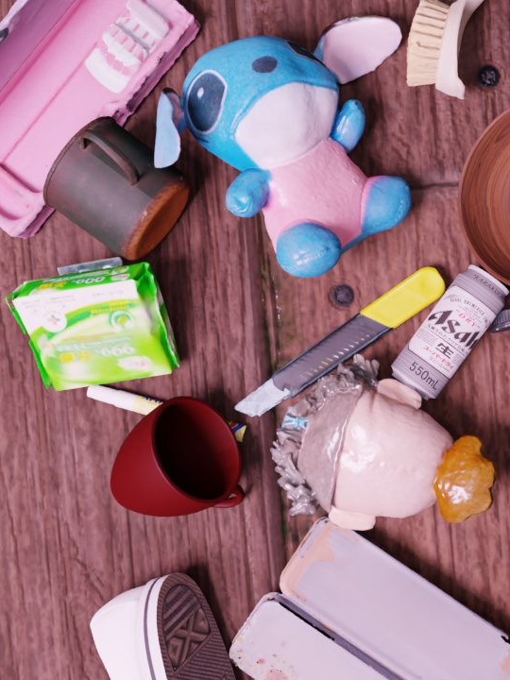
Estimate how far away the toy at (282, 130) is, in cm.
66.6
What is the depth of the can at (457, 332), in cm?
68.3
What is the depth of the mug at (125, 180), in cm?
66.1
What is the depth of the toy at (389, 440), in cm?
66.2
